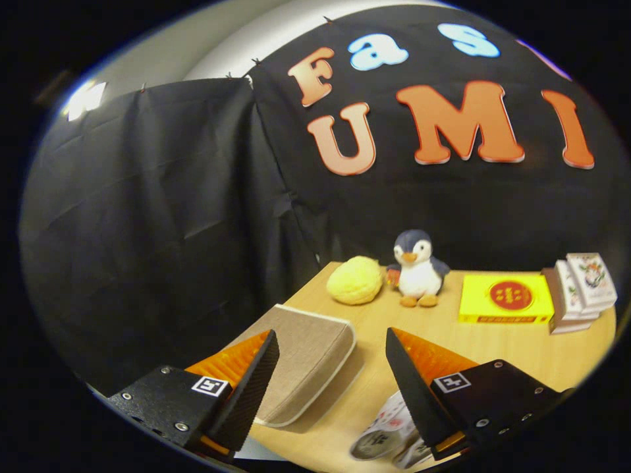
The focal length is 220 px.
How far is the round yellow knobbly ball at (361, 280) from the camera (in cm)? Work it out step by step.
Actual size ≈ 16.0 cm
Edges: (327, 280), (383, 280)
Apparent size = 383 - 327 = 56 px
Distance from the camera = focal length · actual size / apparent size = 220 · 16.0 / 56 = 62.9 cm
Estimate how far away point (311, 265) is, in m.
1.185
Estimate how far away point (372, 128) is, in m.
0.658
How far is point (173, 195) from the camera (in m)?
0.723
